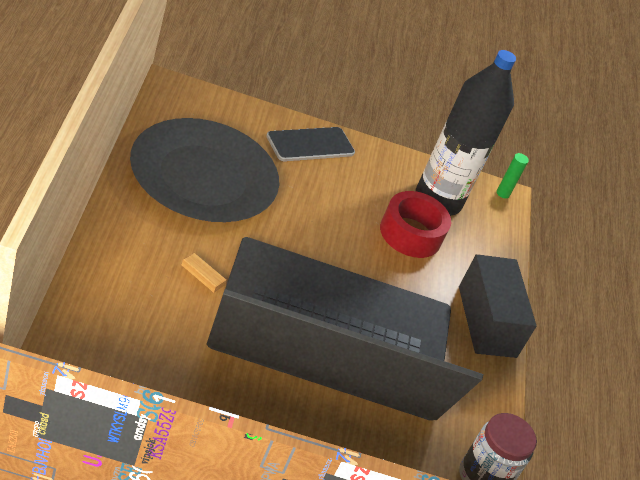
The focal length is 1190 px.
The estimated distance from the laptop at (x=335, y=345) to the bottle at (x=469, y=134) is 0.53 m.
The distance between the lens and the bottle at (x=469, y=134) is 1.92 m.
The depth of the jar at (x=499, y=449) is 1.57 m.
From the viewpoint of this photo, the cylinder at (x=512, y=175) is 2.09 m away.
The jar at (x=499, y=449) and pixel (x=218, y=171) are 0.68 m apart.
